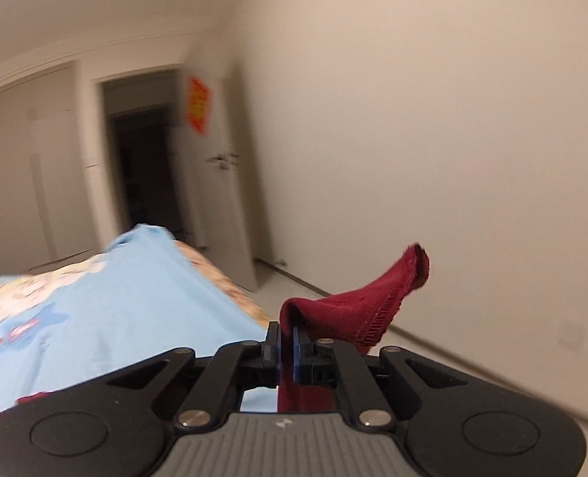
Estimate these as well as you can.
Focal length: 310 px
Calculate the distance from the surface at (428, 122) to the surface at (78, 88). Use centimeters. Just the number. 283.2
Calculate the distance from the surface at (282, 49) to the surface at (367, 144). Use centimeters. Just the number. 92.6
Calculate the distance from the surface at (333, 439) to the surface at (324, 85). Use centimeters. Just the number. 173.3
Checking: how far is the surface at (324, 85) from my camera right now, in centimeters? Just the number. 153.4
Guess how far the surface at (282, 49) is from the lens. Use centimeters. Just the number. 171.5
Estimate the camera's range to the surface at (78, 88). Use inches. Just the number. 80.2
